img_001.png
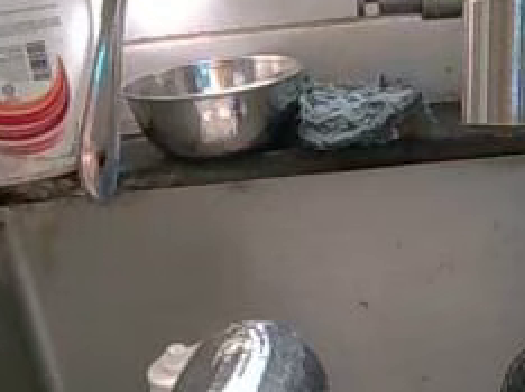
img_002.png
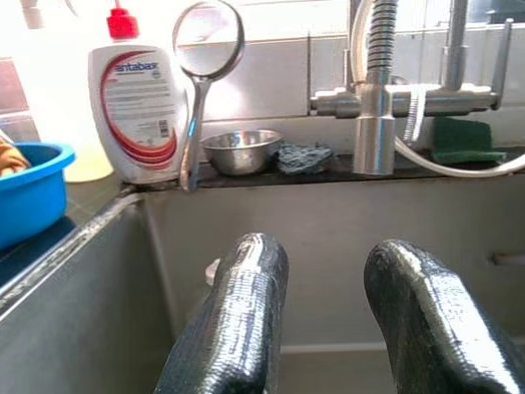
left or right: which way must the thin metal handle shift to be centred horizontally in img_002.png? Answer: left
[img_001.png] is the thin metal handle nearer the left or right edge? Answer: left
